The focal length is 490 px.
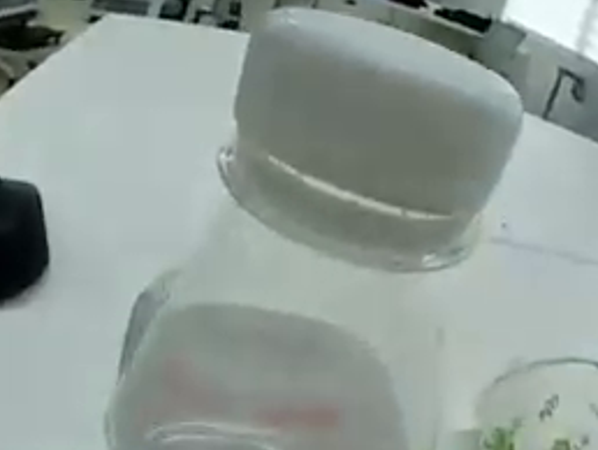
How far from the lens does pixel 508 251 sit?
41.8 centimetres

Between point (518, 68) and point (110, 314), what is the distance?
11.248 feet

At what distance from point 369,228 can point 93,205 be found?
0.968 ft

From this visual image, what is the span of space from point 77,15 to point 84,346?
4222 mm

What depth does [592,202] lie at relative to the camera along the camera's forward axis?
2.081ft

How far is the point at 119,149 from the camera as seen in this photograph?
1.257ft

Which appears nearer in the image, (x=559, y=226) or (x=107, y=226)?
(x=107, y=226)

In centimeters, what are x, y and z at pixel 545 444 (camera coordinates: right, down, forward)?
(10.5, 8.8, 17.1)

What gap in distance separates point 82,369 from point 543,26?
4583 millimetres

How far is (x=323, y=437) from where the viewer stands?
65mm

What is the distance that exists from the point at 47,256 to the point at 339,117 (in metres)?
0.244

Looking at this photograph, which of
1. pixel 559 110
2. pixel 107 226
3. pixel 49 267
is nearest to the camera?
pixel 49 267

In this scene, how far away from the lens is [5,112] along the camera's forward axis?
392mm

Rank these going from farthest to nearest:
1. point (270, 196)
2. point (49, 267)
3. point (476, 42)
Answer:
point (476, 42)
point (49, 267)
point (270, 196)

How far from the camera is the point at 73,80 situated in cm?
49.1

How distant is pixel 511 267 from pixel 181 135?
1.025 feet

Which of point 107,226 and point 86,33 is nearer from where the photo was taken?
point 107,226

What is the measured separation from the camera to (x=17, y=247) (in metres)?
0.222

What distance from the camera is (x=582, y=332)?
345mm

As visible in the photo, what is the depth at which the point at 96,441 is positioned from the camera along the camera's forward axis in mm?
176

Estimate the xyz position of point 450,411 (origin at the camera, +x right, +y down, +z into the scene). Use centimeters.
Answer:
(8.4, 9.9, 24.4)

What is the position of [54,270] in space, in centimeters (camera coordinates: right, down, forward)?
(-13.6, 2.4, 25.0)

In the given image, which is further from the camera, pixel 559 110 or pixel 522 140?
pixel 559 110
